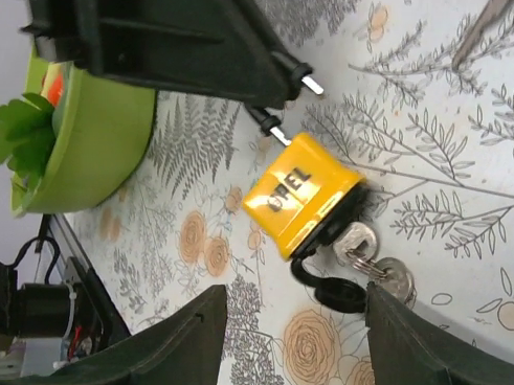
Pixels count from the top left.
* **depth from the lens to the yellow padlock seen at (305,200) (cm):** 17.1
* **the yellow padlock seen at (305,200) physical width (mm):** 41
